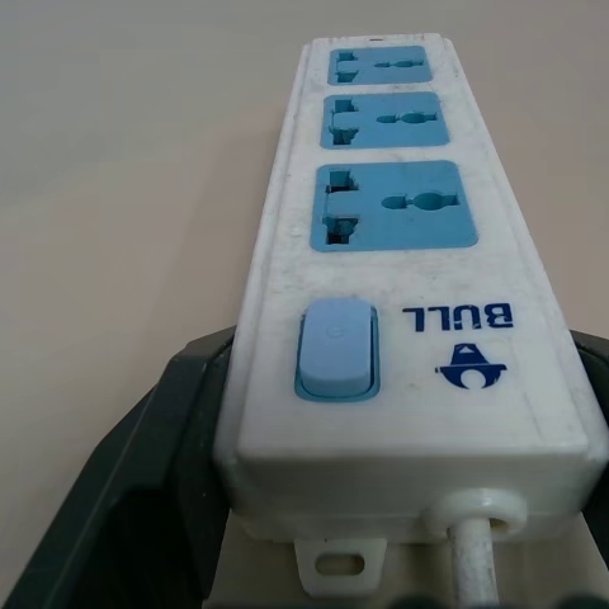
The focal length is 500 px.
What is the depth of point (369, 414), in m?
0.069
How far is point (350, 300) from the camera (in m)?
0.080
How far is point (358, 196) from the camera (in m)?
0.105
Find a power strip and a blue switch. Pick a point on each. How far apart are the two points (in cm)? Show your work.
Power strip: pixel (410, 399), depth ≈ 7.0 cm
Blue switch: pixel (339, 329), depth ≈ 7.6 cm
Gap across the image ≈ 1.4 cm
Depth gap = 7.6 - 7.0 = 0.6 cm
Distance = √(gap across the image² + depth gap²) = √(1.4² + 0.6²) = 1.5 cm
